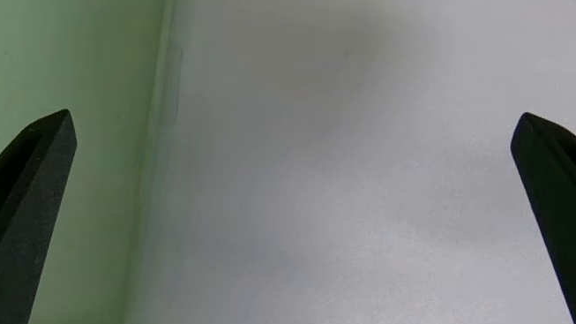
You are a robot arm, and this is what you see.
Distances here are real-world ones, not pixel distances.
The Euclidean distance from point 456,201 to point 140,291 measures 13.1cm.
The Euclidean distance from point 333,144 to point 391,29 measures 4.8cm.
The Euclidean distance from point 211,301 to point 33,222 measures 14.7cm.
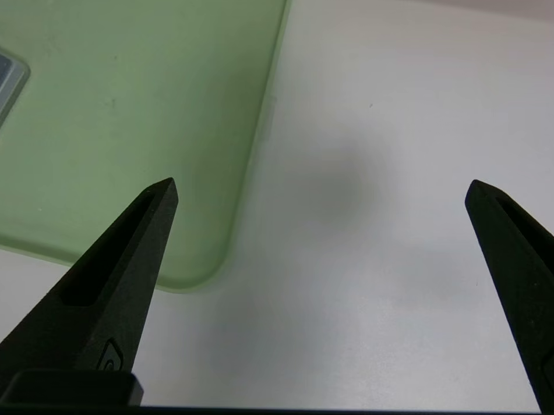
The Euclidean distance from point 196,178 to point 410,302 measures 16.1cm.
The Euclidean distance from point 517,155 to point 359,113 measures 10.5cm.
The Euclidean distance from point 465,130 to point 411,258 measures 9.1cm.
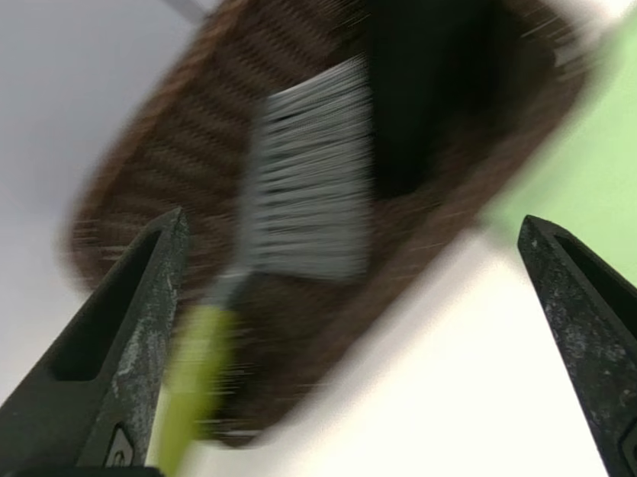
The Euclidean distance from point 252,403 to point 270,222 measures 11.1cm.
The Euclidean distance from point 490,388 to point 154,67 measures 29.8cm.
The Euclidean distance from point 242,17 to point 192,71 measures 4.5cm.
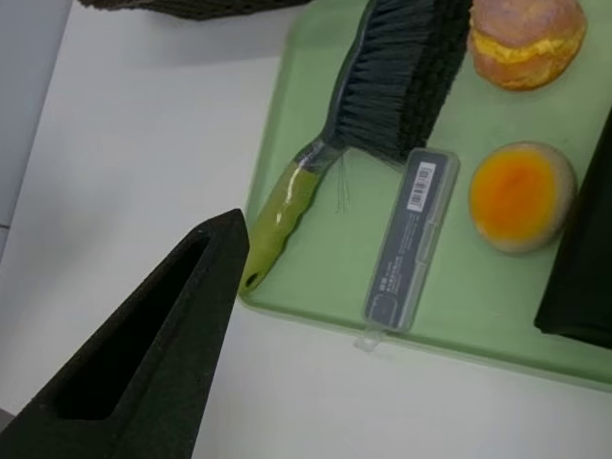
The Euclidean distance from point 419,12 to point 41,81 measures 59.8cm.
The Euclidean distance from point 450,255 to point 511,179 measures 7.4cm.
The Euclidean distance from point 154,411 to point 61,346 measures 66.7cm.
